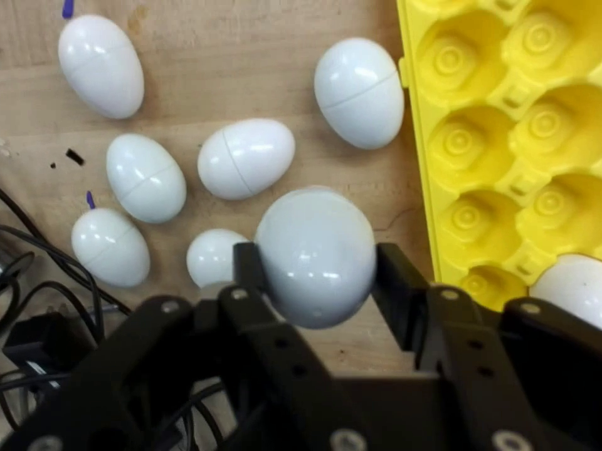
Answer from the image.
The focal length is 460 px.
Operator: Swinging the camera right or left: which one points it more away from the smooth white egg at x=143, y=171?
Robot: right
Operator: With the camera held level facing north, which way from centre lies the yellow plastic egg holder at x=514, y=64, east or west?
Robot: east
Operator: Sorting detections by x ascending, would the yellow plastic egg holder at x=514, y=64 come before or after an object sitting exactly at the image centre?
Robot: after
